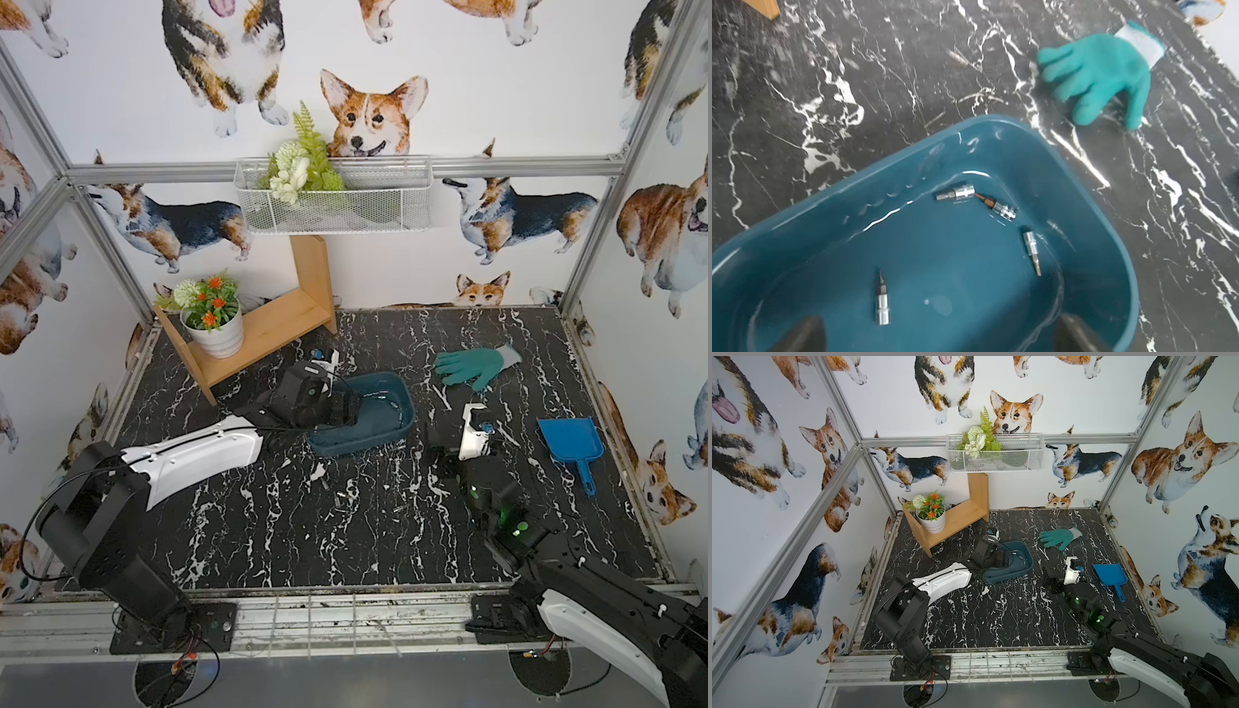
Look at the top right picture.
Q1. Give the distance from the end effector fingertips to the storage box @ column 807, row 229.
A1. The gap is 4.7 inches.

